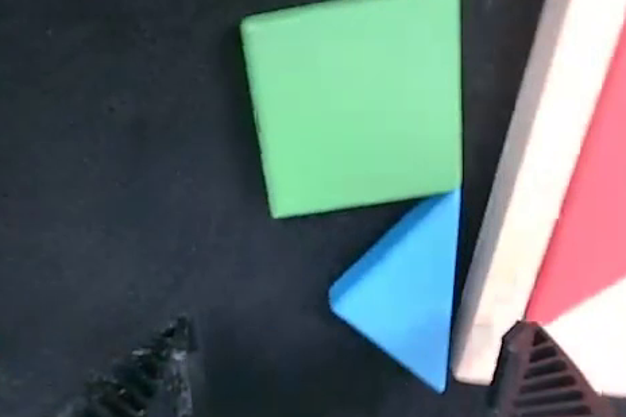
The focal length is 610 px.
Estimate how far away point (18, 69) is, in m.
0.12
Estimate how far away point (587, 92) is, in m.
0.11
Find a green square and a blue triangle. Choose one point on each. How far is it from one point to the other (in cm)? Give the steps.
Green square: pixel (354, 76), depth ≈ 10.5 cm
Blue triangle: pixel (395, 294), depth ≈ 12.7 cm
Offset across the image ≈ 4.1 cm
Depth offset = 12.7 - 10.5 = 2.2 cm
Straight-line distance = √(offset across the image² + depth offset²) = √(4.1² + 2.2²) = 4.7 cm
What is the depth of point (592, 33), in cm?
10.5
